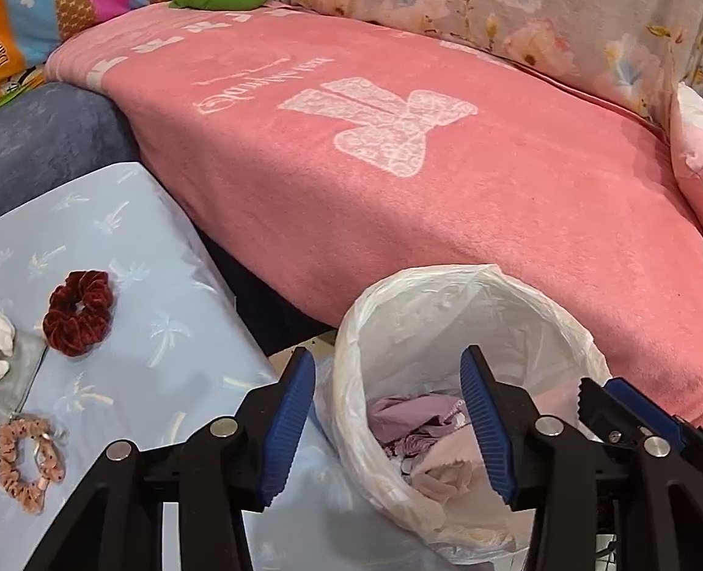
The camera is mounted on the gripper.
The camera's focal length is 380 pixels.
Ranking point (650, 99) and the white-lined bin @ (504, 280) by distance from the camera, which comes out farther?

Point (650, 99).

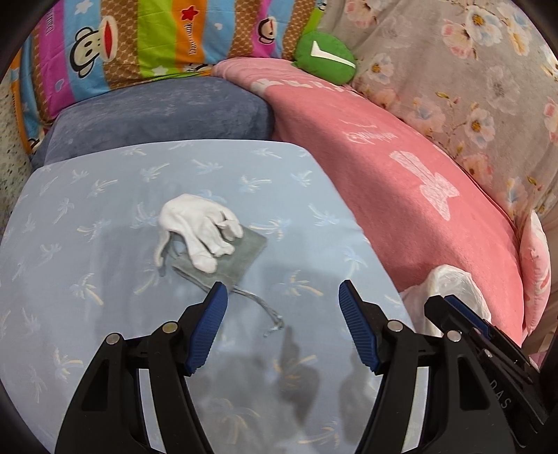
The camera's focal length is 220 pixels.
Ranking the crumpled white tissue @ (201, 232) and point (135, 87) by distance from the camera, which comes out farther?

Point (135, 87).

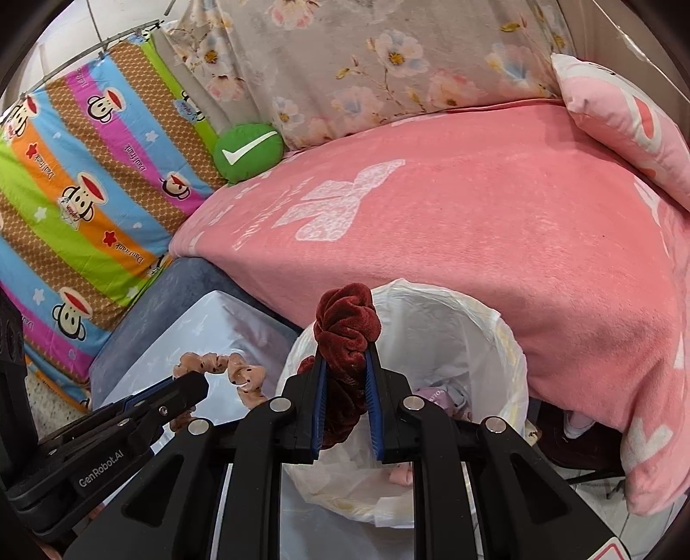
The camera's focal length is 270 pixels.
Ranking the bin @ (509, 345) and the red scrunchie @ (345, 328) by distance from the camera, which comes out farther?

The bin.

